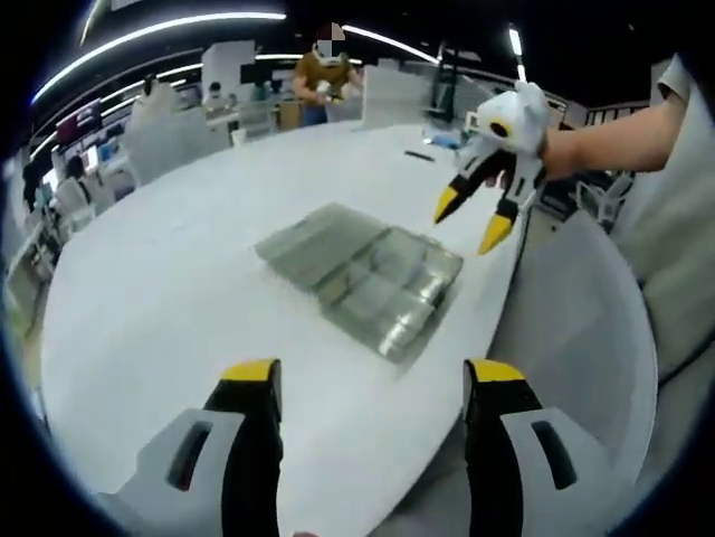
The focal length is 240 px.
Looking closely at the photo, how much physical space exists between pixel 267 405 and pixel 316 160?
2.431ft

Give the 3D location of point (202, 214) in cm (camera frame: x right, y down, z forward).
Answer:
(-37.8, -10.5, 43.8)

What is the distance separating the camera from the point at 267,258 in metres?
0.290

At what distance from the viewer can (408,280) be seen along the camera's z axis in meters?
0.284

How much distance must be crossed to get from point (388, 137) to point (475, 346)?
1052 mm

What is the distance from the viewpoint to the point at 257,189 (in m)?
0.529

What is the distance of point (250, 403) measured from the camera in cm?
6.7

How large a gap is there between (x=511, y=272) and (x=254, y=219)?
485 mm

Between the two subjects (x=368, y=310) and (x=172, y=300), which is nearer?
(x=368, y=310)

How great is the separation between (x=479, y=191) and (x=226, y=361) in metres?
0.687

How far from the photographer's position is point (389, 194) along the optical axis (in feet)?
1.745

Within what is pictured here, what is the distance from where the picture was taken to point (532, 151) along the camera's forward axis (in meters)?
0.190

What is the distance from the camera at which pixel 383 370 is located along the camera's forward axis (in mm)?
227

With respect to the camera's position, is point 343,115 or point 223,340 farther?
point 343,115

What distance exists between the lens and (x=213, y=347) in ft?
0.728

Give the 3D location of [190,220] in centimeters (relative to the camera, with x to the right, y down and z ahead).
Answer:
(-39.9, -8.8, 41.7)

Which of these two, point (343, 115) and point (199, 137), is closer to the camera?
point (199, 137)
